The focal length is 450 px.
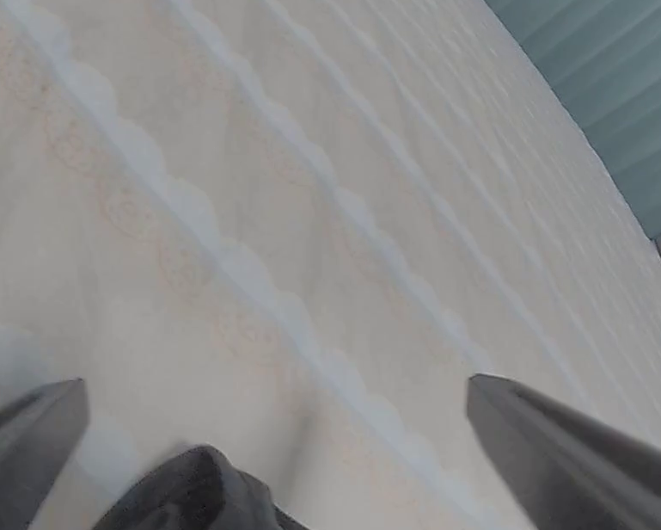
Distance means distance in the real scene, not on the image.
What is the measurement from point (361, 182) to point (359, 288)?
0.062 m

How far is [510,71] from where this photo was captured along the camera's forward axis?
690 mm

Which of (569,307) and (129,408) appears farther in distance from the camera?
(569,307)

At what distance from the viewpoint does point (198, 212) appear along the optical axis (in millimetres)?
155

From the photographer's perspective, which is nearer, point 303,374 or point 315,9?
point 303,374

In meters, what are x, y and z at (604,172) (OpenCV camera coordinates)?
(0.691, -0.202, 1.020)

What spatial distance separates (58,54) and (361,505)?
0.199m

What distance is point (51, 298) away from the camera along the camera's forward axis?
0.110 m

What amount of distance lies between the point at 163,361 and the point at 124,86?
0.335 ft

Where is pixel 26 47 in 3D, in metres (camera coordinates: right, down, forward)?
(-0.107, -0.073, 0.121)

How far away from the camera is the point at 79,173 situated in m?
0.126

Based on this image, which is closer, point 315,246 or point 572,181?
point 315,246

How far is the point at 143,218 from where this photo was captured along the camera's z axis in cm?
13.9

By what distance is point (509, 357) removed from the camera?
0.913ft

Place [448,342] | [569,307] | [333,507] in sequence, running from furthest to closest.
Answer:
[569,307] → [448,342] → [333,507]

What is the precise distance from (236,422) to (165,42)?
156 mm

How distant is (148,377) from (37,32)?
12.8 cm

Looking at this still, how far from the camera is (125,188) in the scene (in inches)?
5.37

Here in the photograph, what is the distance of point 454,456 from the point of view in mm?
208

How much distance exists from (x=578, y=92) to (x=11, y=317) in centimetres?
160.7

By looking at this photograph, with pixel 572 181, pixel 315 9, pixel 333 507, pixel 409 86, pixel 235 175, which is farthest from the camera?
pixel 572 181

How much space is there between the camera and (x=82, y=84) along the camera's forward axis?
0.135m

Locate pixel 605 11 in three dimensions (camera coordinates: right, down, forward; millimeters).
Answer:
(878, -726, 1123)
